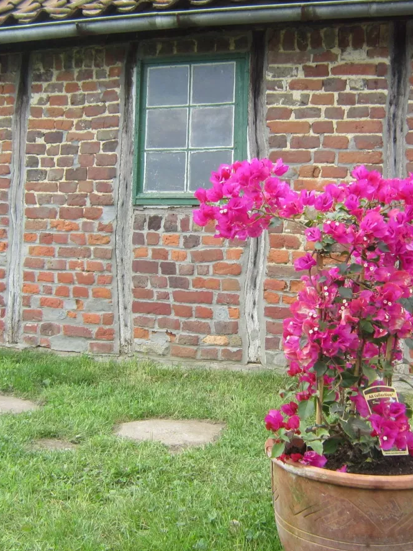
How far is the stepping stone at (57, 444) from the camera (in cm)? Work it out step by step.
Opposite edges: (33, 443), (76, 446)
Real span ≈ 23.9 cm
Span in pixels = sqrt((76 - 33)^2 + (446 - 443)^2) = 43 px
Focal length ≈ 670 px
Depth = focal length * real span / span in pixels = 670 * 23.9 / 43 = 372.4 cm
